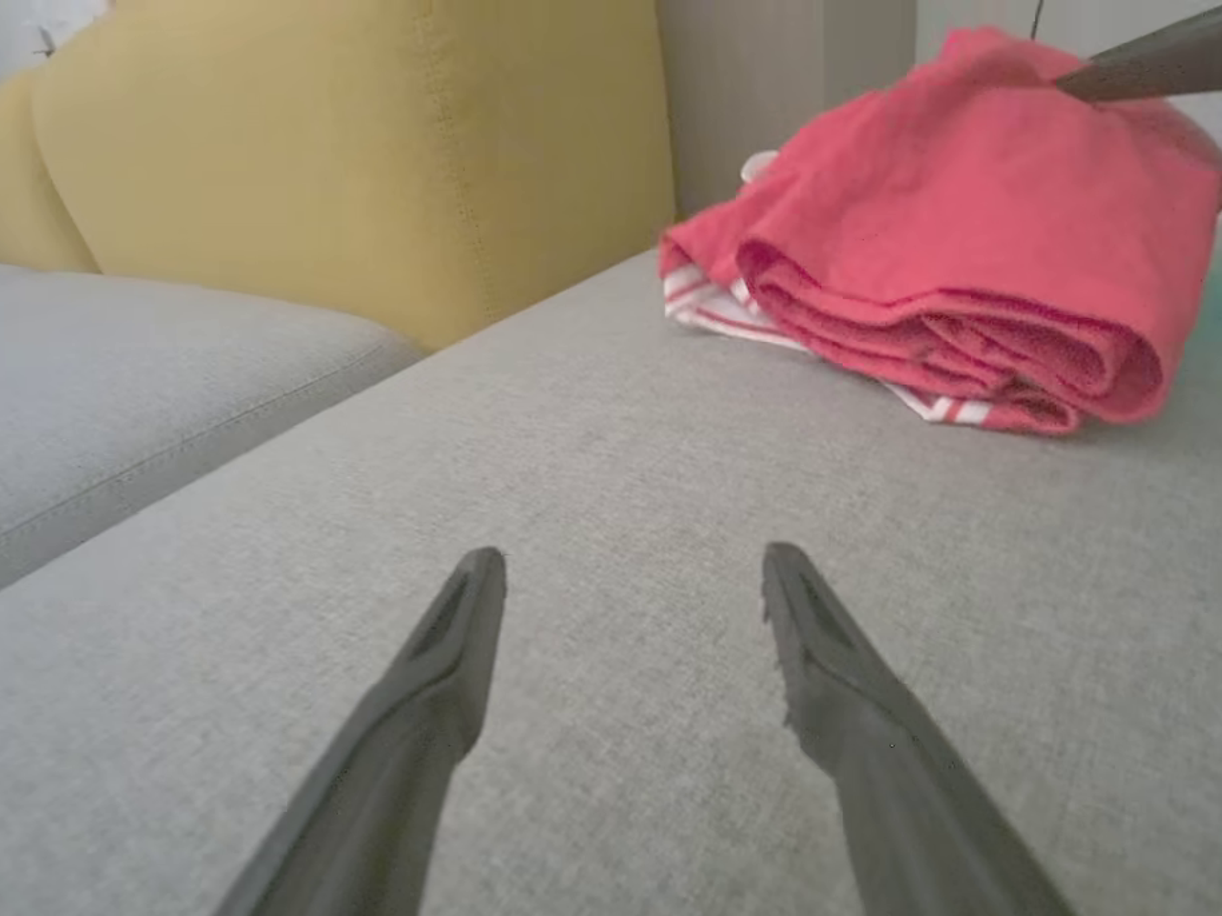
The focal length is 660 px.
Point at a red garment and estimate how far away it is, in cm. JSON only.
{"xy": [964, 238], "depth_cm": 22.2}
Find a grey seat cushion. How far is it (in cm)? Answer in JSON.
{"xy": [1166, 602], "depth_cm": 15.0}
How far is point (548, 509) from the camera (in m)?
0.200
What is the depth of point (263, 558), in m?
0.205
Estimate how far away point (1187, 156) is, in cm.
23.7
